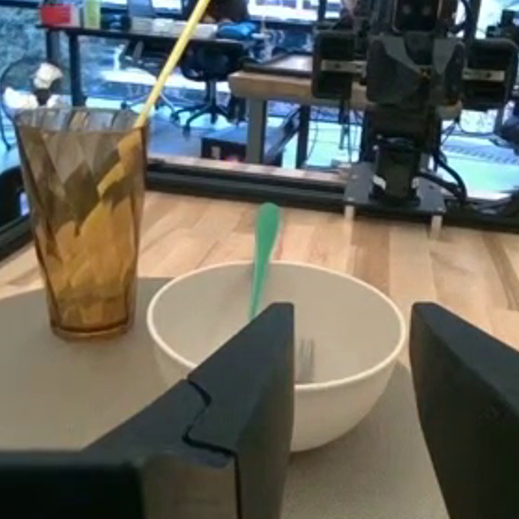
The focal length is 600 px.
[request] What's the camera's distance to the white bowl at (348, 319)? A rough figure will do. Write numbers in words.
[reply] Forty centimetres
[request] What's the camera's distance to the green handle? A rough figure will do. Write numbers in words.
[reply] Forty-four centimetres
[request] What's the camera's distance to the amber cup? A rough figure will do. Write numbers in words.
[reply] Thirty-nine centimetres
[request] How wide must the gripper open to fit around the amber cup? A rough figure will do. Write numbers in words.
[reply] Seven centimetres
